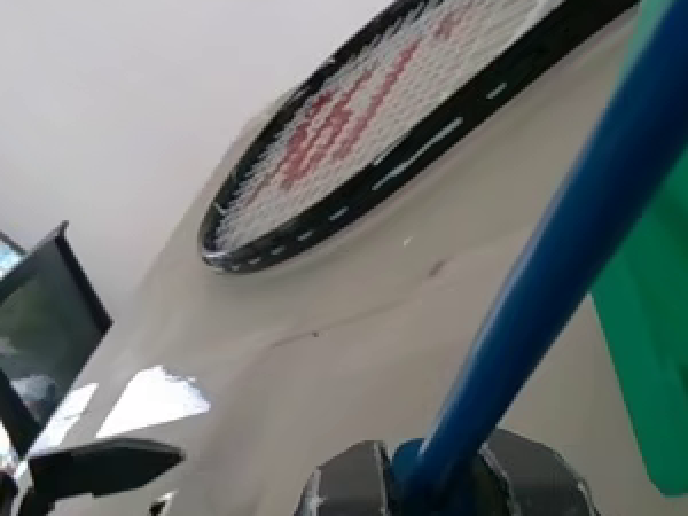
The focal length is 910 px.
1. Give me the range from the camera to the spot at pixel (x=418, y=480).
~83 mm.
2. Give me the range from the camera to the spot at pixel (x=478, y=457).
~83 mm.
3. Give me the range from the camera to the spot at pixel (x=118, y=329).
~755 mm.
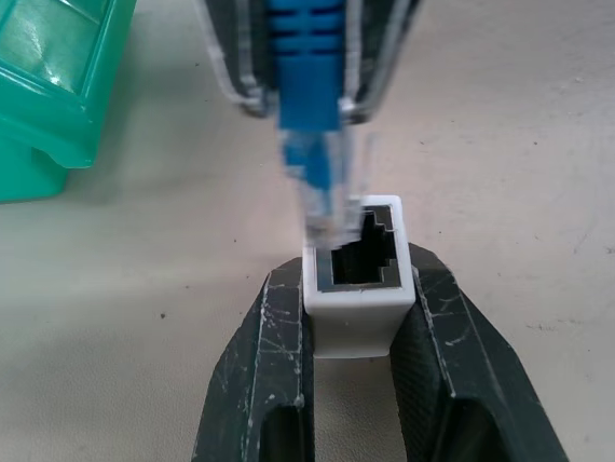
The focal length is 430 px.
4. Give me the range from the camera to the spot at pixel (x=80, y=243).
~123 mm.
5. Give me the range from the camera to the spot at pixel (x=592, y=257).
~100 mm.
6. Give me the range from the camera to the spot at pixel (x=189, y=334).
~103 mm.
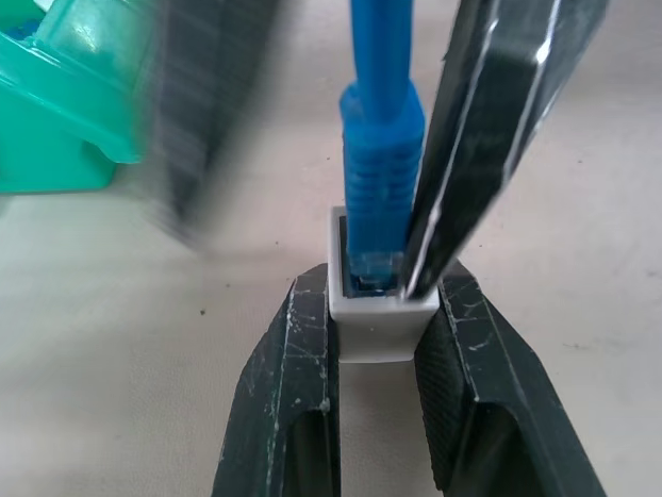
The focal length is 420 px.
7. Give me the range from the camera to the spot at pixel (x=118, y=183).
~136 mm.
8. Give me the range from the camera to the spot at pixel (x=647, y=412).
~84 mm.
9. Give me the range from the camera to the spot at pixel (x=432, y=409).
~72 mm.
